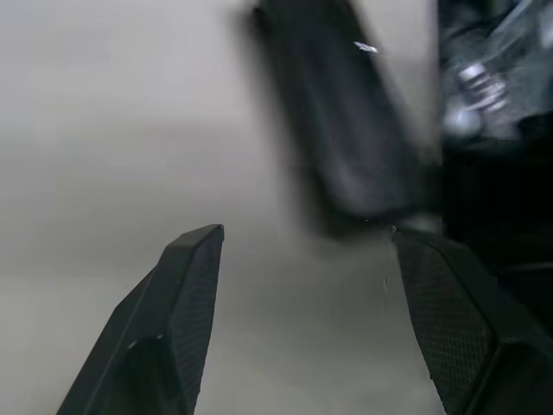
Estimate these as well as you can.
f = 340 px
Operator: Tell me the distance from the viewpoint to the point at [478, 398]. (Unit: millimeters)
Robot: 62
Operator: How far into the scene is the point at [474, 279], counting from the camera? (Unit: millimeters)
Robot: 68
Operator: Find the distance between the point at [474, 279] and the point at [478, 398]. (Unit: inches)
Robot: 0.9
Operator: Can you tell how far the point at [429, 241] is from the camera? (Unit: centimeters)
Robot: 8.2
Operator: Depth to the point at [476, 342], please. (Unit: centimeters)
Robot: 6.1
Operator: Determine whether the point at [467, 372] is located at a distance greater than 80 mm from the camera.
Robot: No
